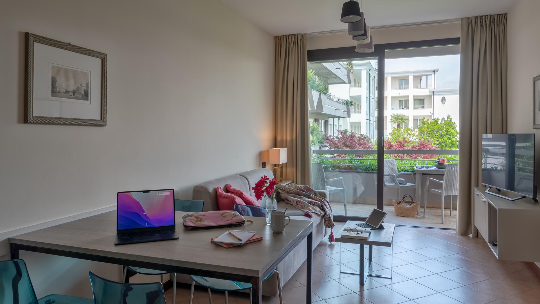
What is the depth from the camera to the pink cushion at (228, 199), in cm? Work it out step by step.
Edges: (215, 187), (245, 204)
True span across the line of sight ≈ 29.7 cm
Span in pixels = √((245 − 215)² + (204 − 187)²) = 34 px
Focal length ≈ 350 px
Depth = focal length × true span ÷ span in pixels = 350 × 29.7 ÷ 34 = 305.7 cm
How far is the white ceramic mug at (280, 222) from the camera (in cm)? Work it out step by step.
Edges: (279, 211), (279, 233)
True span across the line of sight ≈ 11.6 cm
Span in pixels = 233 − 211 = 22 px
Depth = focal length × true span ÷ span in pixels = 350 × 11.6 ÷ 22 = 184.5 cm
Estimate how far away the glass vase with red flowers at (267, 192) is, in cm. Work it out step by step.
Edges: (268, 177), (266, 223)
True span across the line of sight ≈ 26.9 cm
Span in pixels = √((268 − 266)² + (223 − 177)²) = 46 px
Depth = focal length × true span ÷ span in pixels = 350 × 26.9 ÷ 46 = 204.7 cm
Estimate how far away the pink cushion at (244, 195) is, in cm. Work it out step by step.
Edges: (225, 184), (259, 206)
True span across the line of sight ≈ 37.9 cm
Span in pixels = √((259 − 225)² + (206 − 184)²) = 40 px
Depth = focal length × true span ÷ span in pixels = 350 × 37.9 ÷ 40 = 331.6 cm
